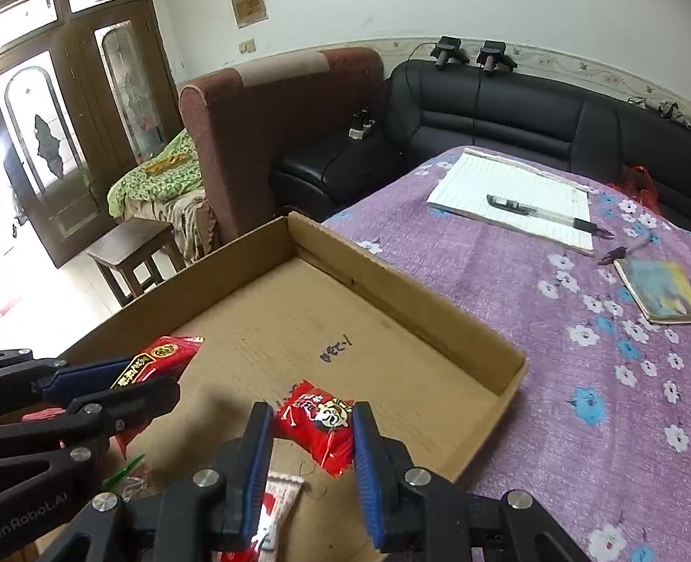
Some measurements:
farther object (the spot at pixel [152, 88] | the spot at pixel [473, 58]) = The spot at pixel [152, 88].
the spot at pixel [395, 301] to the spot at pixel [269, 52] straight line = 227.2cm.
the spot at pixel [128, 294] or the spot at pixel [99, 430] farther away = The spot at pixel [128, 294].
the spot at pixel [395, 301] depth from viewpoint = 21.4cm.
less depth (the spot at pixel [269, 52] vs the spot at pixel [238, 265]) = The spot at pixel [238, 265].
